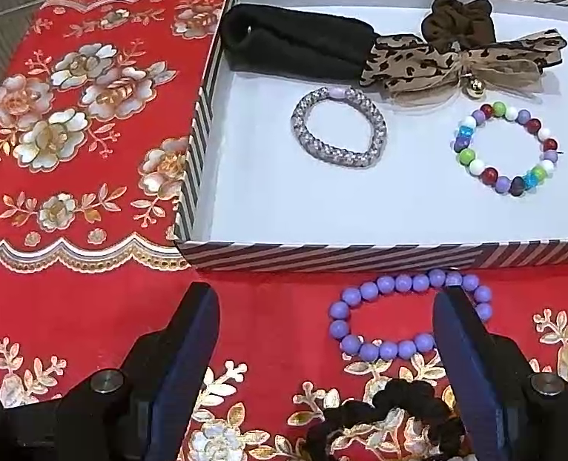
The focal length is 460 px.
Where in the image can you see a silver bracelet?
(339, 126)

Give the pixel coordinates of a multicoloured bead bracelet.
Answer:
[506, 148]

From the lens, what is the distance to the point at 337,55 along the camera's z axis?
28.0 centimetres

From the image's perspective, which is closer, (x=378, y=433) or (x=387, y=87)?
(x=378, y=433)

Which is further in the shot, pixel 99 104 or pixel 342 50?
pixel 99 104

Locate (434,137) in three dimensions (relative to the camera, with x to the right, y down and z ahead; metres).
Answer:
(0.093, -0.057, 0.270)

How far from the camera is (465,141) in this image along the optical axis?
258mm

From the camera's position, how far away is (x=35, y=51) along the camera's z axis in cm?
34.5

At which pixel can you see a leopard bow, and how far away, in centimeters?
(460, 58), 27.4 centimeters

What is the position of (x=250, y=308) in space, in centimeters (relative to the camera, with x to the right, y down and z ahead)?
(-1.8, 4.1, 23.6)

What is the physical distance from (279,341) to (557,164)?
0.663ft

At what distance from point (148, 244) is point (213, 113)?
8.9cm

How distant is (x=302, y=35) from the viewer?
0.280 meters

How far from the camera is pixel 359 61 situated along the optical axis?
0.277 m

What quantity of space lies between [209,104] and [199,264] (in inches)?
3.90

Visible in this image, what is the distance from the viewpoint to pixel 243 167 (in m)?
0.273

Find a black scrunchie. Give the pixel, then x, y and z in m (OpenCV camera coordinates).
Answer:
(382, 425), at (0.045, 0.095, 0.203)

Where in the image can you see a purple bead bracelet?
(382,321)

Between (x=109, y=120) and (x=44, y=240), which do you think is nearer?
(x=44, y=240)

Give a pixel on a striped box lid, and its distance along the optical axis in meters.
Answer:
(448, 255), 0.208 meters

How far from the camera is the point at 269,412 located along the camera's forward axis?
0.212m

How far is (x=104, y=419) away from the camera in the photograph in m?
0.072

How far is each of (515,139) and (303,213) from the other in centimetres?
14.6
